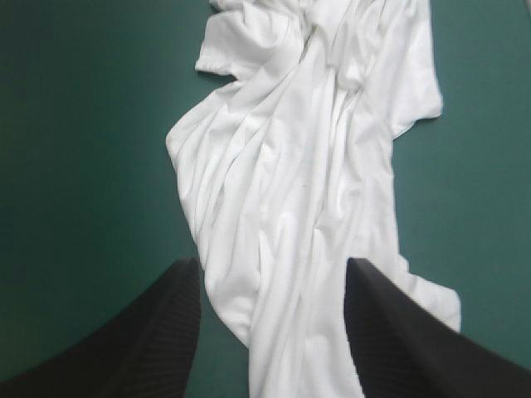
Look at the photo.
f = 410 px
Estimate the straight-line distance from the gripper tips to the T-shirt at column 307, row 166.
0.282 m.
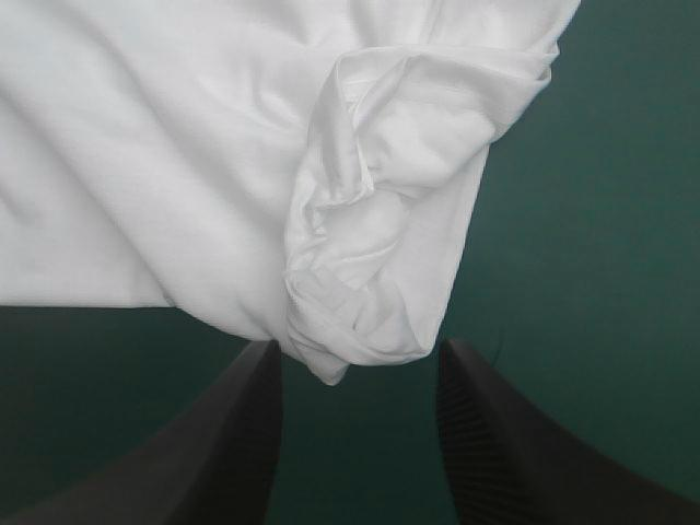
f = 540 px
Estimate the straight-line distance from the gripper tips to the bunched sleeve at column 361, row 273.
0.127 m.
